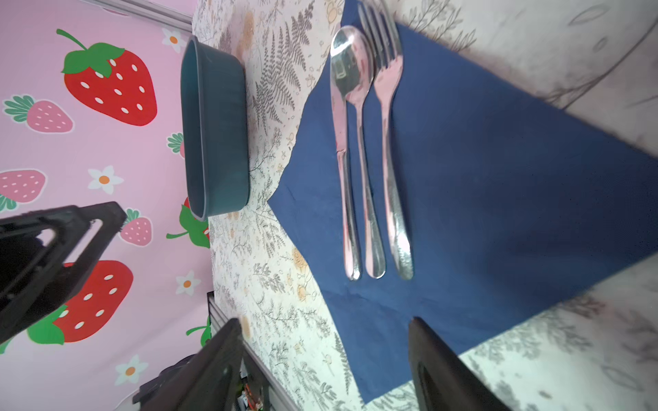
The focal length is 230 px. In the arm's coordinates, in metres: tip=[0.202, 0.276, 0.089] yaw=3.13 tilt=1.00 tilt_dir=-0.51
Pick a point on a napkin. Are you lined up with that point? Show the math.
Napkin: at (531, 197)
Spot straight below the gripper: (422, 285)
Offset right in the image ≈ 0.049 m
Offset up in the image ≈ 0.051 m
Image right, in the arm's axes = (cos(yaw), sin(yaw)) = (cos(3.13), sin(3.13)) = (-1.000, 0.012)
Image up, in the arm's axes = (-sin(yaw), cos(yaw)) = (-0.012, -1.000)
Move = offset right × image right + offset up × image up = 0.049 × (-1.000, 0.012) + 0.051 × (-0.012, -1.000) = (-0.050, -0.050) m
New position = tip + move = (0.202, 0.276) + (-0.050, -0.050) = (0.152, 0.226) m
Distance to move = √((-0.050)² + (-0.050)²) = 0.071 m
Lined up (within 0.02 m)? 0.071 ≥ 0.02, so no
